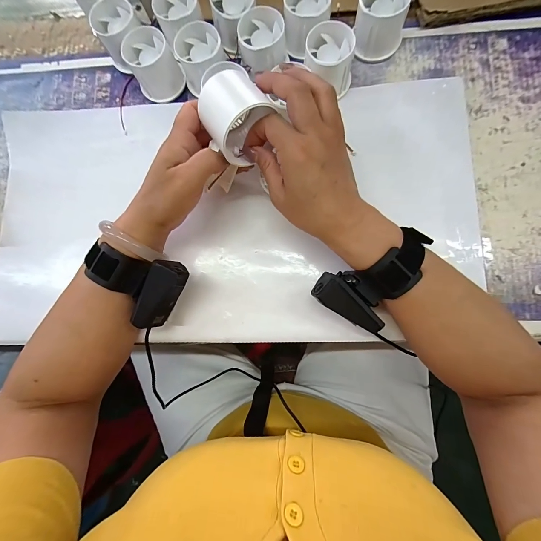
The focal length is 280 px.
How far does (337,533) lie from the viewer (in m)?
0.176

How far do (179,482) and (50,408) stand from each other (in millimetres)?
142

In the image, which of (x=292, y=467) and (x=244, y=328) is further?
(x=244, y=328)

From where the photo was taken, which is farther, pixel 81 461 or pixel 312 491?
pixel 81 461

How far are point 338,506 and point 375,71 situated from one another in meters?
0.428

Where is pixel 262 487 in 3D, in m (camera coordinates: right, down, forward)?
(-0.006, 0.160, 0.203)

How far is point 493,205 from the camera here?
11.58 inches

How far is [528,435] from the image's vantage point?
200 mm

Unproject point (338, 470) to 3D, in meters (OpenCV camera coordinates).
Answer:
(0.052, 0.153, 0.210)

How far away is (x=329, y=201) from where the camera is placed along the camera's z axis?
0.219m

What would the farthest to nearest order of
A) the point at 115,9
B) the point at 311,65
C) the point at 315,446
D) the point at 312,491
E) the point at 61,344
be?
the point at 115,9 → the point at 311,65 → the point at 61,344 → the point at 315,446 → the point at 312,491

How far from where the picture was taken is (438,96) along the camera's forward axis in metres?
0.310

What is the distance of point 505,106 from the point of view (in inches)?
11.96

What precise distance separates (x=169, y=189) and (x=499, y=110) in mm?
363

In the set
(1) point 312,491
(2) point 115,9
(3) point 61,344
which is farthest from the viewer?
(2) point 115,9

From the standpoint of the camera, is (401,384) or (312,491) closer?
(312,491)

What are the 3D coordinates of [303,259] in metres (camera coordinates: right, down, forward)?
(0.036, -0.012, 0.307)

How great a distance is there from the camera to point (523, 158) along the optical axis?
0.297m

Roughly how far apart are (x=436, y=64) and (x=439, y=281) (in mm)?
267

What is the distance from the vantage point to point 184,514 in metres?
0.190

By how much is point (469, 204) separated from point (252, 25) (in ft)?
1.005

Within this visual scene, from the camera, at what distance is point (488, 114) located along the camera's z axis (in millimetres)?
305

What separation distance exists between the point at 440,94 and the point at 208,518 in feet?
1.481
